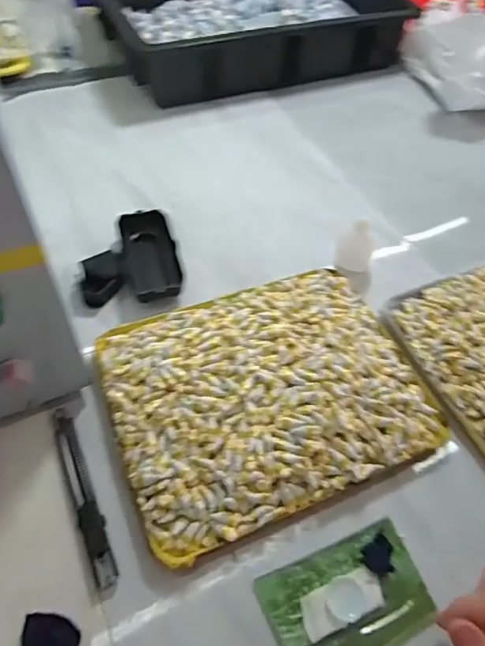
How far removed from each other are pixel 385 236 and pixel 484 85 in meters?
0.285

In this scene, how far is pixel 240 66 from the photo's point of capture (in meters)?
0.664

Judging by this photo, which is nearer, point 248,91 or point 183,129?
point 183,129

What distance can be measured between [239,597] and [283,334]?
0.624ft

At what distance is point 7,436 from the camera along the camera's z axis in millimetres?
393

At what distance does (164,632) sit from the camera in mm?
322

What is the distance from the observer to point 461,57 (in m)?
0.642

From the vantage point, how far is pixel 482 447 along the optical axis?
389 millimetres

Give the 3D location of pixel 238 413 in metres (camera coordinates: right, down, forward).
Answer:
(-0.002, 0.066, 0.380)

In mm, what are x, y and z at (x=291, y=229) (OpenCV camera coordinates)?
(57, -108, 555)

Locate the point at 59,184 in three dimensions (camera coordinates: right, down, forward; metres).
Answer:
(-0.204, -0.158, 0.559)

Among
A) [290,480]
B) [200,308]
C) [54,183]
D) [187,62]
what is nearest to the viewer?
[290,480]

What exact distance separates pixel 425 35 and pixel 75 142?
51.4 cm

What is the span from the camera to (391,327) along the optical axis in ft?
1.491

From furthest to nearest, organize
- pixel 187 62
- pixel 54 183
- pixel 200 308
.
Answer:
pixel 187 62 → pixel 54 183 → pixel 200 308

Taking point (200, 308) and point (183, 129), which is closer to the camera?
point (200, 308)

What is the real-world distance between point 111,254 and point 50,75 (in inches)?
15.87

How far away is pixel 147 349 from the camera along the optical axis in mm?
423

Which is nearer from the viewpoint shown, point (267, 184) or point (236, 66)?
point (267, 184)

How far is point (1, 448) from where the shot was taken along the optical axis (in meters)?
0.387

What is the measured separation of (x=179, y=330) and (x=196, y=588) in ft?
0.635

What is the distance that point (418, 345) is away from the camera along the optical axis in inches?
17.29

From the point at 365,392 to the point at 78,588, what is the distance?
24.0cm
